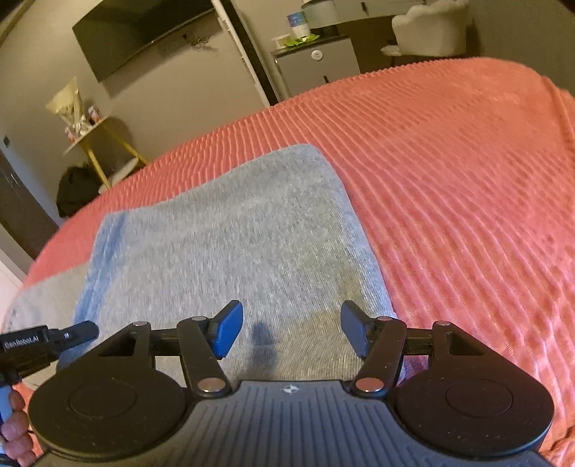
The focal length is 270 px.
[request] Farther one, the spot at 115,70 or the spot at 514,214? Tell me briefly.
[reply] The spot at 115,70, by depth.
[request] Compared with the spot at 321,48, is the spot at 165,192 closer to the camera?
[reply] yes
[request] Camera distance of the spot at 170,180? Tell me briefly.
[reply] Roughly 17.7 inches from the viewpoint.
[request] Can you tell if the spot at 257,26 is more than 100 inches away from the camera?
[reply] no
[request] distance camera the spot at 355,51
Tell me briefly.
[reply] 46.3 inches.
[request] Estimate the distance that separates the spot at 165,192 and the spot at 170,180. Tell me briefly.
[reply] Just about 1.3 inches.
